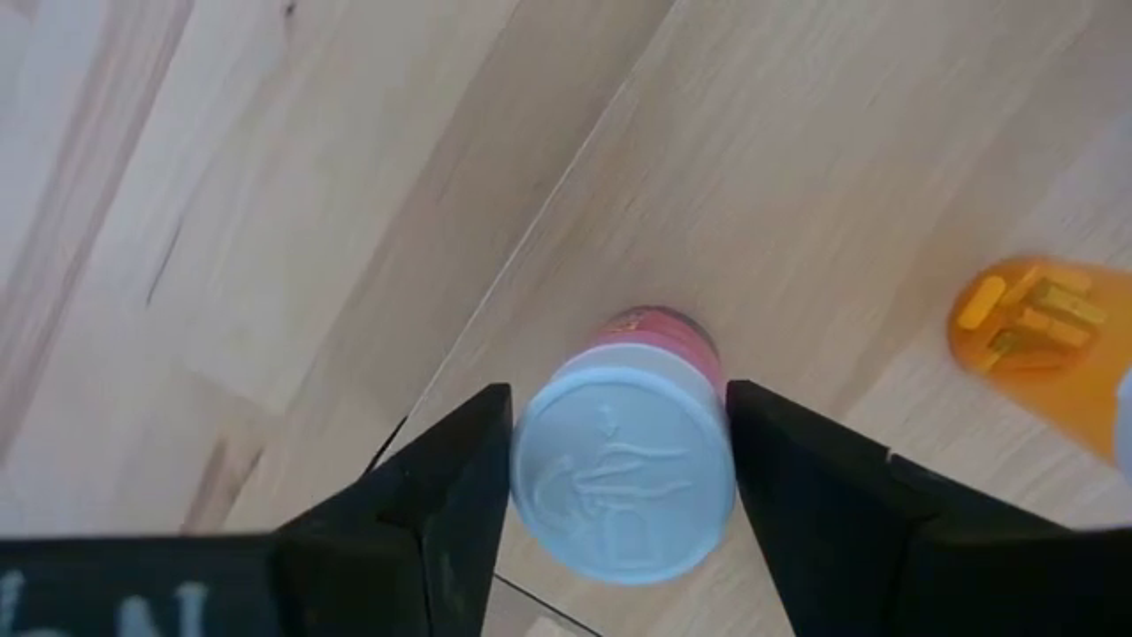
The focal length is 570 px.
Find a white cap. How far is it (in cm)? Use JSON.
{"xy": [623, 469], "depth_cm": 9.3}
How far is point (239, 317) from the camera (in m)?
0.23
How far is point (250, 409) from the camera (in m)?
0.24
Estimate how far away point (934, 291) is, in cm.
16.6
